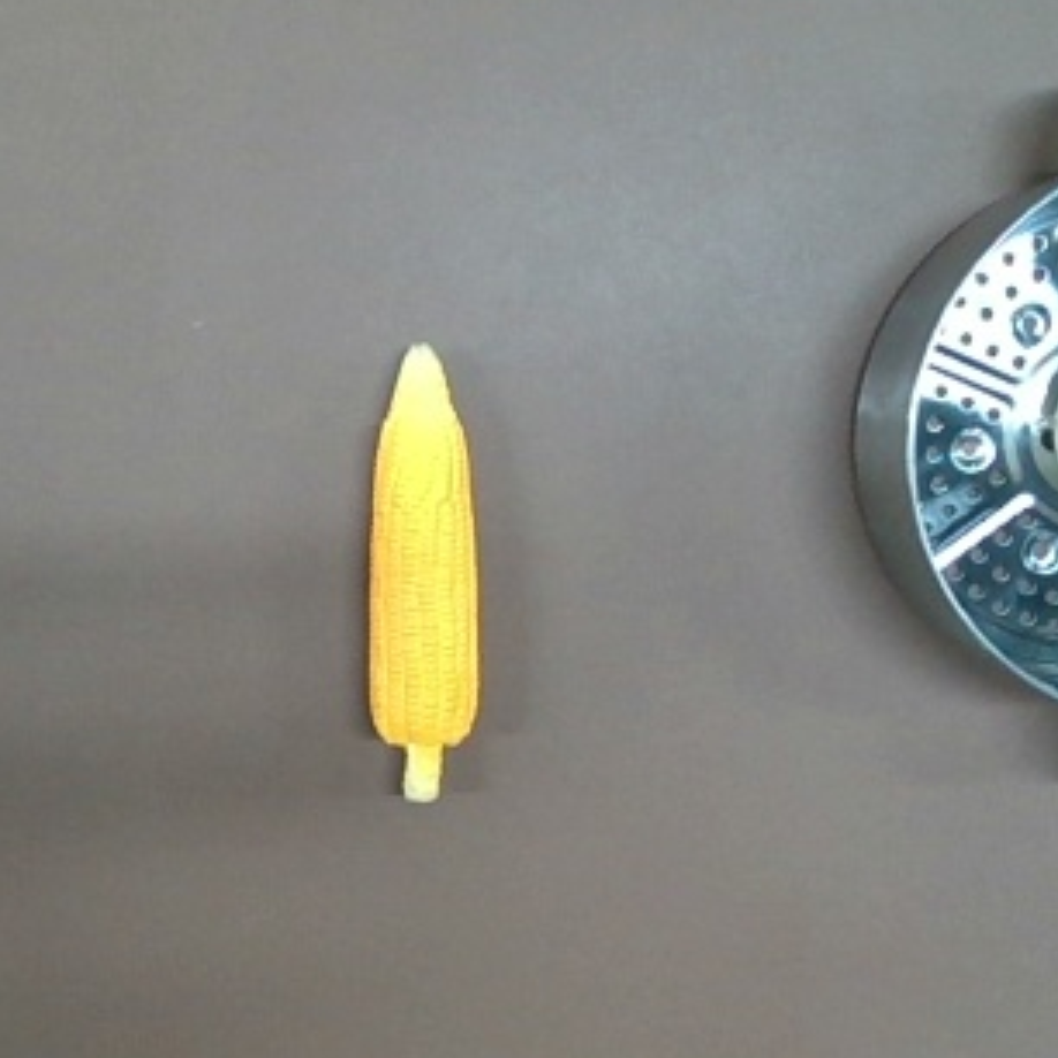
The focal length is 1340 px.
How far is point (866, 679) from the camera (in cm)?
63.6
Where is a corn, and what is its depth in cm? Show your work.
Location: (423, 672)
Edges: (425, 347), (425, 800)
Size in pixels = 800 - 347 = 453 px
Real size ≈ 20.7 cm
Depth = focal length * real size / size in pixels = 1340 * 20.7 / 453 = 61.2 cm
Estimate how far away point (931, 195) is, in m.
0.594
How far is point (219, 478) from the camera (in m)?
0.625
